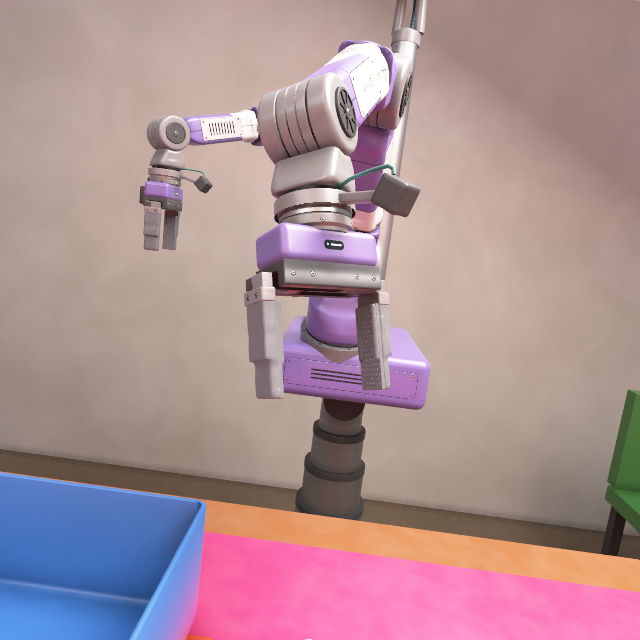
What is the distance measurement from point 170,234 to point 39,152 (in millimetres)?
1505

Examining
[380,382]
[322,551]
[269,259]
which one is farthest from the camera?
[322,551]

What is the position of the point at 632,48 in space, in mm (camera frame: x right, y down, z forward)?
(1252, -1088, 2007)

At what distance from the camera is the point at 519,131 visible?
2075 millimetres

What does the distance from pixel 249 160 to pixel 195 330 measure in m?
0.787

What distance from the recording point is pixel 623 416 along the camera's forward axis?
63.55 inches

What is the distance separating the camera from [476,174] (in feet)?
6.921

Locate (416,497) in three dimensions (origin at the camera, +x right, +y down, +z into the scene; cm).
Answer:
(45.2, 83.1, 234.4)

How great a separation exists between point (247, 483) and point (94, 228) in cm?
135.8

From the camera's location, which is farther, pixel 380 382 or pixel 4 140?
pixel 4 140

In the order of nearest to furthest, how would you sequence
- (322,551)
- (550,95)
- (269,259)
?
(269,259)
(322,551)
(550,95)

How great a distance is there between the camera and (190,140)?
1.028 meters

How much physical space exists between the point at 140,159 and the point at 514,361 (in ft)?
6.106

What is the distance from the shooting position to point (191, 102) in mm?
2119

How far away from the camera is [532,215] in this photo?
2.124 metres

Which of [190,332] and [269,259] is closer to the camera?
[269,259]

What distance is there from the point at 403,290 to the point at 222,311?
81.2cm

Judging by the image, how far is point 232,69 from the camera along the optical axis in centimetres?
209.1

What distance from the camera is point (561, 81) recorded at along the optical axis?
6.688 ft

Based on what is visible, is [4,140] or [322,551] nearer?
[322,551]

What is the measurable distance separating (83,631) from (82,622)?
0.038 ft

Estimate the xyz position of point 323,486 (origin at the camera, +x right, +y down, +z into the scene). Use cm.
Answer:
(0.8, 37.0, 111.2)

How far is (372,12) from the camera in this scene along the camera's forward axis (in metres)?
2.032
